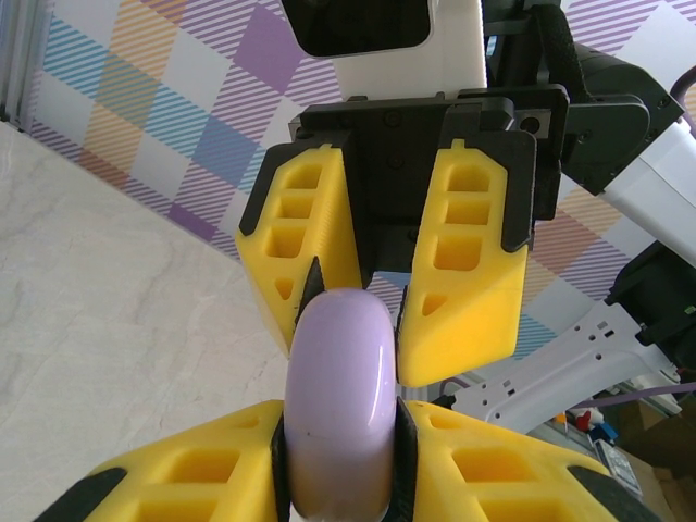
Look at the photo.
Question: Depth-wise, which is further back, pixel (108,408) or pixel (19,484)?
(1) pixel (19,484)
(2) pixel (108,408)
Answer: (2) pixel (108,408)

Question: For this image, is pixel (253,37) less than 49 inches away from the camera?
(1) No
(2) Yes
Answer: (2) Yes

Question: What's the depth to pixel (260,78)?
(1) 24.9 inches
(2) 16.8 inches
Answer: (1) 24.9 inches

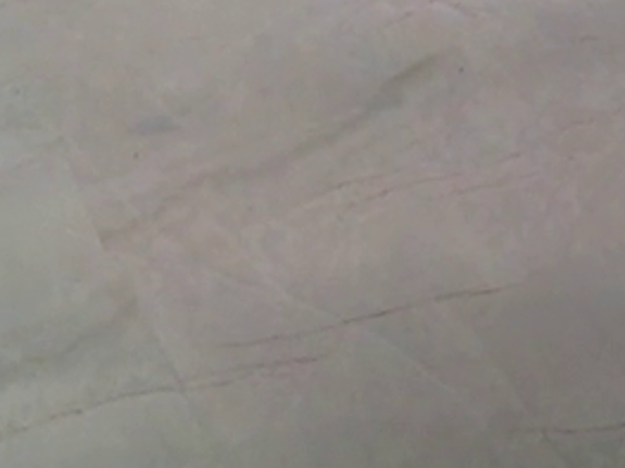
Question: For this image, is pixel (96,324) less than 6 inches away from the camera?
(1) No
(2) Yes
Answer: (1) No

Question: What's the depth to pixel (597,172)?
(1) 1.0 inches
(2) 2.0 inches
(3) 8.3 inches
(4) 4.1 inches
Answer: (3) 8.3 inches

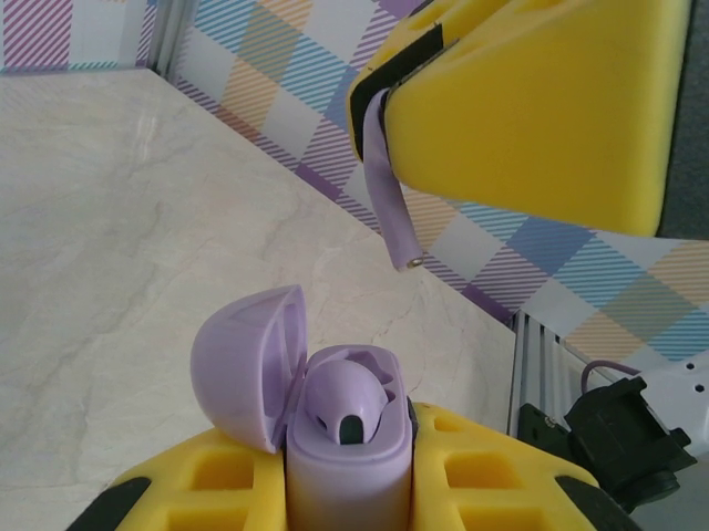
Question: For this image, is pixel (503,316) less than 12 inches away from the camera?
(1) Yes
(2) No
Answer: (2) No

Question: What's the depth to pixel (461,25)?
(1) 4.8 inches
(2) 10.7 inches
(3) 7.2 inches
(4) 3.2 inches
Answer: (4) 3.2 inches

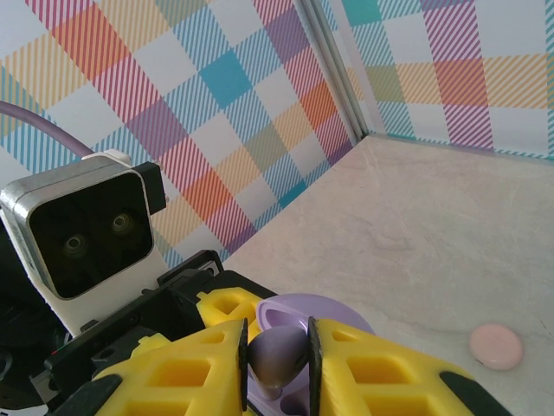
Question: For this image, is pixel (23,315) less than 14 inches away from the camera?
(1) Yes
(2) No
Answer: (1) Yes

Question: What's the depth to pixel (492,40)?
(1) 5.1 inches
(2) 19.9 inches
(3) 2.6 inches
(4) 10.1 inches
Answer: (2) 19.9 inches

